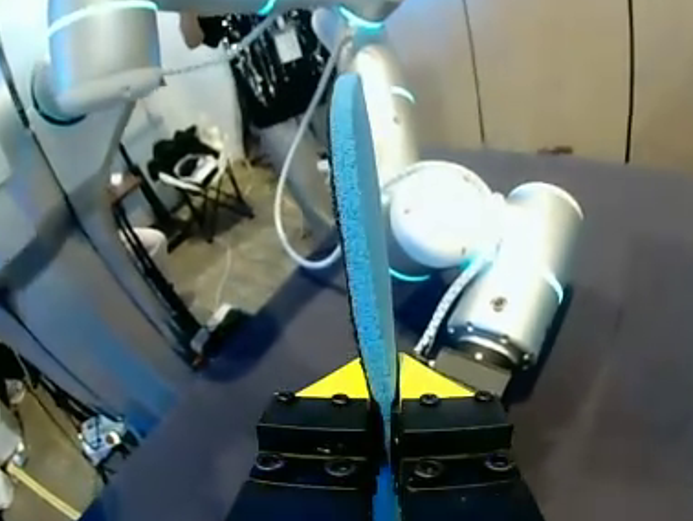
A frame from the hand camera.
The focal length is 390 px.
Estimate the camera's range to point column 644, row 459.
(A) 26.5 centimetres
(B) 45.1 centimetres
(C) 76.7 centimetres
(D) 15.6 centimetres

A

Depth to point column 451, row 210, please.
(A) 21.0 centimetres
(B) 60.1 centimetres
(C) 35.5 centimetres
(D) 101.7 centimetres

C

nearer the camera? point column 508, row 404 or point column 242, row 408
(A) point column 508, row 404
(B) point column 242, row 408

A

Find the depth of point column 138, row 173.
(A) 230.2 centimetres
(B) 406.1 centimetres
(C) 716.4 centimetres

A

Tell me the distance from the viewpoint to point column 283, row 470.
(A) 7.7 centimetres
(B) 13.4 centimetres

A

